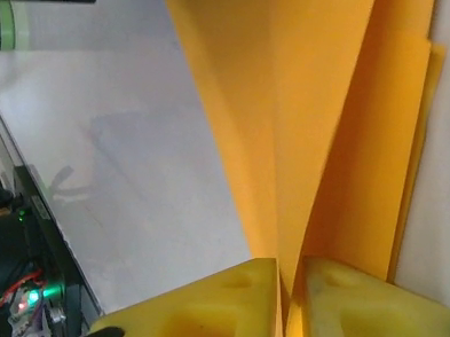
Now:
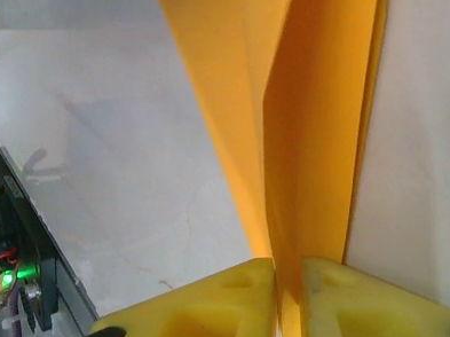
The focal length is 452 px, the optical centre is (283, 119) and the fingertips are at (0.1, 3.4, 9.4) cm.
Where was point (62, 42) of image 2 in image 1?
[90, 63]
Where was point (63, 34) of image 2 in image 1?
[91, 56]
